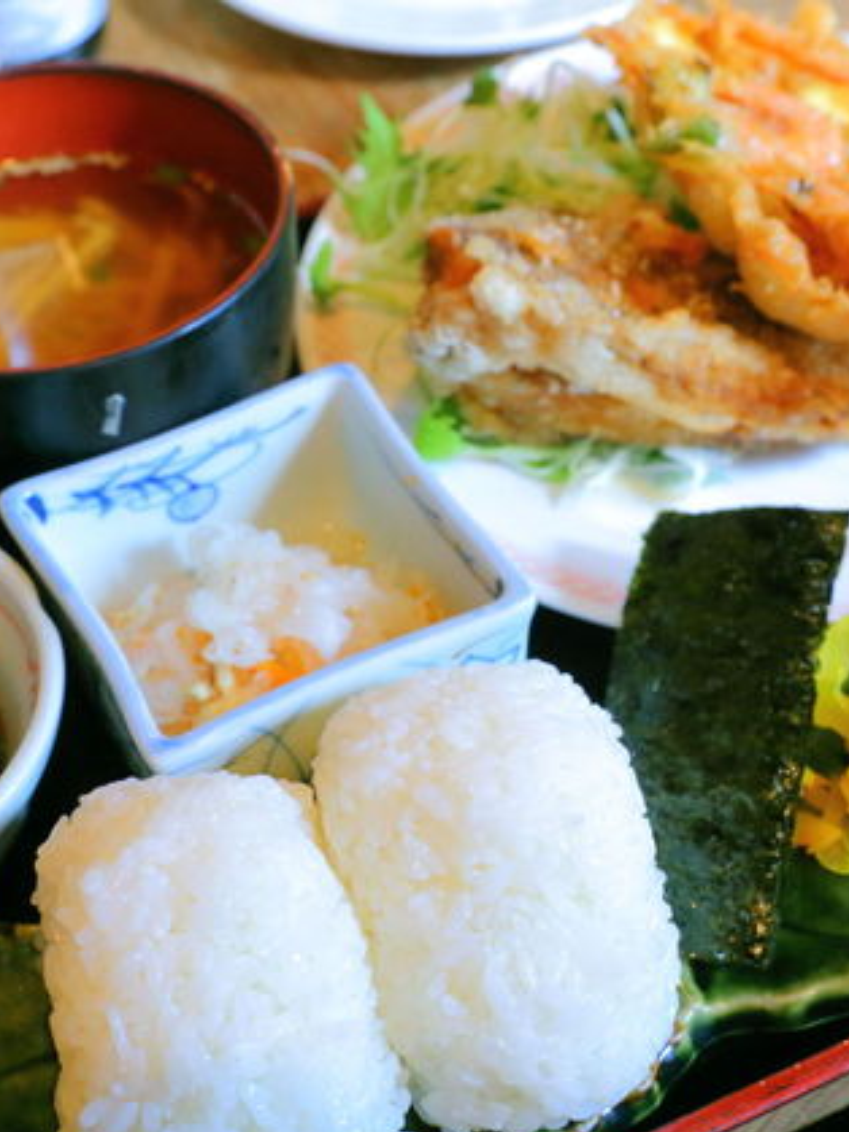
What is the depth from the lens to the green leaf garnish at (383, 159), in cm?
49.9
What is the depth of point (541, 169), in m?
0.499
